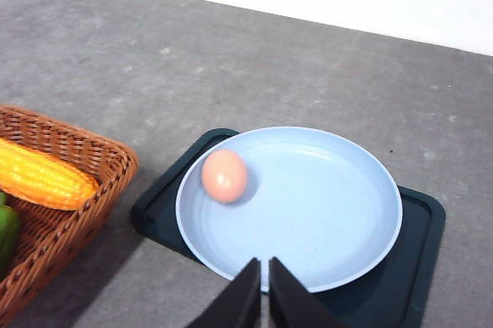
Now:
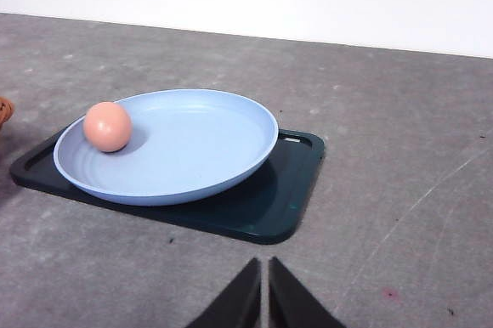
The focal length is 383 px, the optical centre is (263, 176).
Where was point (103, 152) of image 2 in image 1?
[217, 202]
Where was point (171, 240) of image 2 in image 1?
out of view
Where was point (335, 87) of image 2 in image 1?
[451, 118]
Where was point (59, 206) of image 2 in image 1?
[179, 268]
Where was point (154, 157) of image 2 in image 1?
[265, 213]
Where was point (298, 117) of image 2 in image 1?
[411, 163]
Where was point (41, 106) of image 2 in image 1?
[147, 123]
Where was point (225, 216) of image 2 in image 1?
[344, 307]
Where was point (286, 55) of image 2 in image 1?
[393, 63]
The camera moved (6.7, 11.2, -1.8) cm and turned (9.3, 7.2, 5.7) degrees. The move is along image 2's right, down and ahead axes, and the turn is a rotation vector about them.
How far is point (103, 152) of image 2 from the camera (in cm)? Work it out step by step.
In image 1: (217, 202)
Lens distortion: small
Corrected for the turn = (217, 202) rotated by (-9.3, -7.2, -5.7) degrees = (171, 274)
Parallax in y = 274 - 152 = 122 px
Pixels from centre = 274 - 176 = 98 px
Depth = (focal length · move down - pixels from centre · move ahead) / parallax = (383 · 11.2 - 98 · (-1.8)) / 122 = (4289.6 - (-176.4)) / 122 = 4466 / 122 = 36.6 cm
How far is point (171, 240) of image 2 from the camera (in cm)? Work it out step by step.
In image 1: out of view, so can't triangulate
Depth ≈ 28.7 cm
